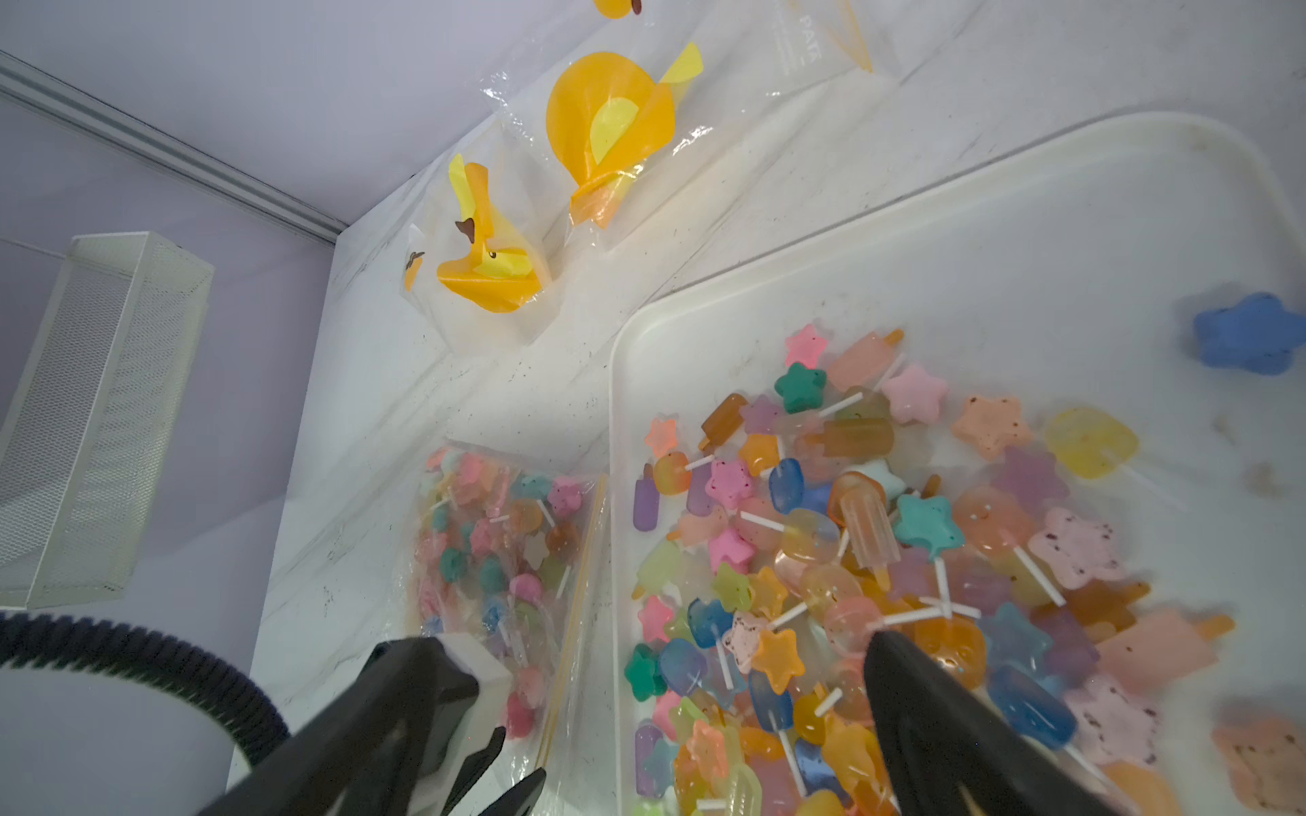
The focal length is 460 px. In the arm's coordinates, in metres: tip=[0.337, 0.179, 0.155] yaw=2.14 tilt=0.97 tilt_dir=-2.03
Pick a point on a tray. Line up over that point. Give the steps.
Tray: pixel (990, 248)
Going straight down, the gripper lands at: (816, 614)
Gap right in the image ~ 0.082 m
Gap up in the image ~ 0.136 m
Image right, in the arm's axes = (cos(yaw), sin(yaw)) = (cos(2.14), sin(2.14)) = (-0.539, 0.842)
Image up, in the arm's axes = (-sin(yaw), cos(yaw)) = (-0.842, -0.539)
Move = gap right * image right + gap up * image up = 0.082 * (-0.539, 0.842) + 0.136 * (-0.842, -0.539) = (-0.159, -0.004) m
Goal = tip + move = (0.337, 0.179) + (-0.159, -0.004) = (0.178, 0.175) m
Distance to move = sqrt((-0.159)**2 + (-0.004)**2) = 0.159 m
Lined up before the move (within 0.02 m)? 0.159 >= 0.02, so no
